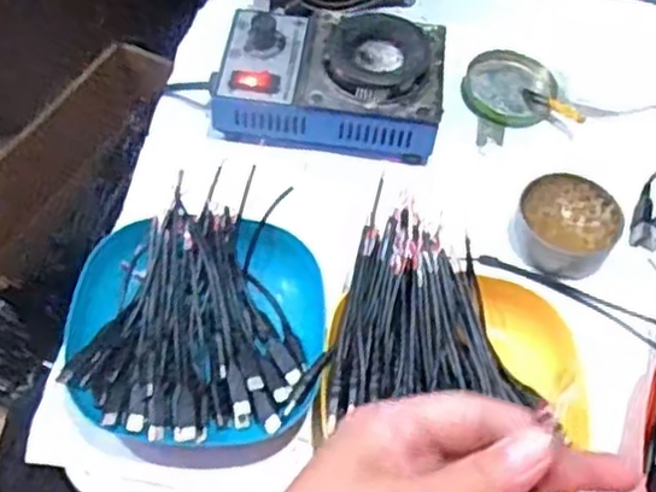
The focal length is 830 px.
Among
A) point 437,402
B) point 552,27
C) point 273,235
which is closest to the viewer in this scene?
point 437,402

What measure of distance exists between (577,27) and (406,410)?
17.81 inches

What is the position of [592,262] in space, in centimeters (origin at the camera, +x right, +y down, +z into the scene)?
(16.5, 1.0, 52.2)

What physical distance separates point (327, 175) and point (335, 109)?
0.072m

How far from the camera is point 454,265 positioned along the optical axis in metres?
0.472

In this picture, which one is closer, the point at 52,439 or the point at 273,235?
the point at 52,439

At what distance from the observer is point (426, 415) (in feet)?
1.009

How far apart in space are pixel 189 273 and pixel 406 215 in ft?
0.428

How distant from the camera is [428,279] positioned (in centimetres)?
46.4

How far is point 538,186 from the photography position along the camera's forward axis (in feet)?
1.732

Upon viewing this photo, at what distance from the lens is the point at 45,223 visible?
36.96 inches

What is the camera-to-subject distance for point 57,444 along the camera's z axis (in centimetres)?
43.3

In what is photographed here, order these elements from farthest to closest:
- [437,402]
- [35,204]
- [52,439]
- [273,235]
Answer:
1. [35,204]
2. [273,235]
3. [52,439]
4. [437,402]

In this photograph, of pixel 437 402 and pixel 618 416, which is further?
pixel 618 416

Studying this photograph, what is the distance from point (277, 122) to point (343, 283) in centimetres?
13.5

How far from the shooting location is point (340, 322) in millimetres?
453

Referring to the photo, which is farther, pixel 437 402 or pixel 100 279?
pixel 100 279

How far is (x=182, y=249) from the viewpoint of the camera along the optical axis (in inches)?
19.05

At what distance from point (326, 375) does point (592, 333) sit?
17.3 cm

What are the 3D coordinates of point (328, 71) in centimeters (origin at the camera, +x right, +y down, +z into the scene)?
(0.0, -11.6, 54.8)

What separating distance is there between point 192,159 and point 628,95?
32.3 centimetres

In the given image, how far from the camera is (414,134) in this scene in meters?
0.542

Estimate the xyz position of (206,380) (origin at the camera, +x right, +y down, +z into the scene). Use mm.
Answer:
(-66, 73, 452)
